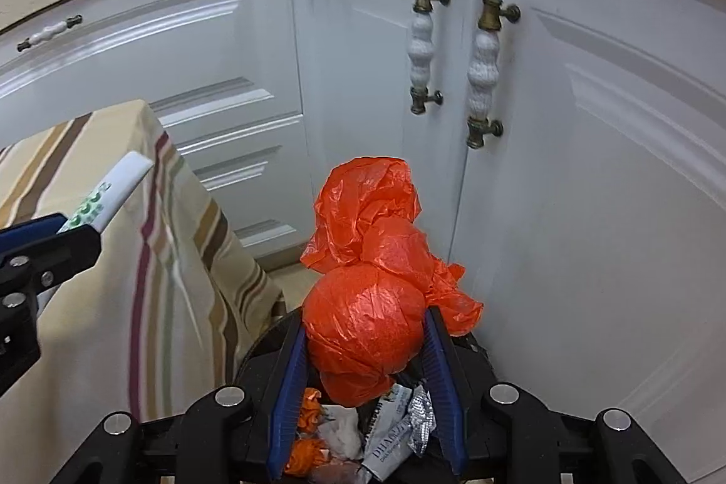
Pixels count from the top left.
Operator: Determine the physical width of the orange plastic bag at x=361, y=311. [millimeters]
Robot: 35 mm
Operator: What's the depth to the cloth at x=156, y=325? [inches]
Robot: 9 in
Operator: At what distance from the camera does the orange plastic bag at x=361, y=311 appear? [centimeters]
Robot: 11 cm
